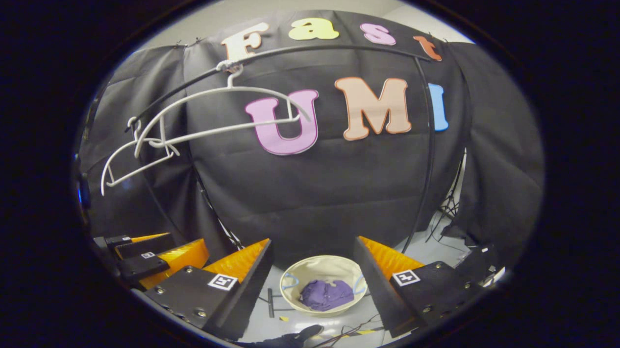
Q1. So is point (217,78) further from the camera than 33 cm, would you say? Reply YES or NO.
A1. YES

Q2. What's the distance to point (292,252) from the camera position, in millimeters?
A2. It's about 839 mm away.

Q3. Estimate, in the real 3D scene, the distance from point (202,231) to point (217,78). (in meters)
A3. roughly 0.838 m

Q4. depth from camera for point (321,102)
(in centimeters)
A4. It's about 55.9 cm away.

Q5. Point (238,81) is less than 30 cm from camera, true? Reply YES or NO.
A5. NO

